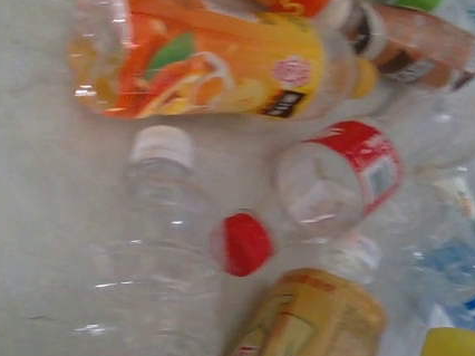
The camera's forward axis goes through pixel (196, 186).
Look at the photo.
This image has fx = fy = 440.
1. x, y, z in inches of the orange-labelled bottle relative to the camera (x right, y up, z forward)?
(0.1, 2.2, 7.8)
